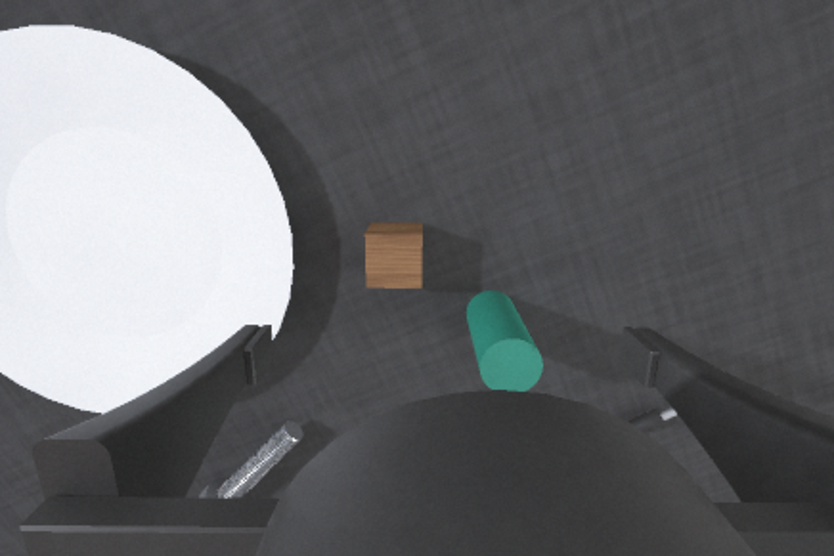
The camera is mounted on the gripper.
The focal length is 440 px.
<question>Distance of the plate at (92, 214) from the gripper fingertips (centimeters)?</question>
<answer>Approx. 25.7 cm</answer>
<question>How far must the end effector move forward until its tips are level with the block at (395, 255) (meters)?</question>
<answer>Approx. 0.118 m</answer>
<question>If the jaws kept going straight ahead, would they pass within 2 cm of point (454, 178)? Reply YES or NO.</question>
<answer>NO</answer>
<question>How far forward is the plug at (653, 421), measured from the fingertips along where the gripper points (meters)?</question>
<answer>Approx. 0.138 m</answer>
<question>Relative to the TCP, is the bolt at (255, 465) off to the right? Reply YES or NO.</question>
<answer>NO</answer>
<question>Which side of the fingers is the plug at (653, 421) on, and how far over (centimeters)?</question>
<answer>Right 15.3 cm</answer>
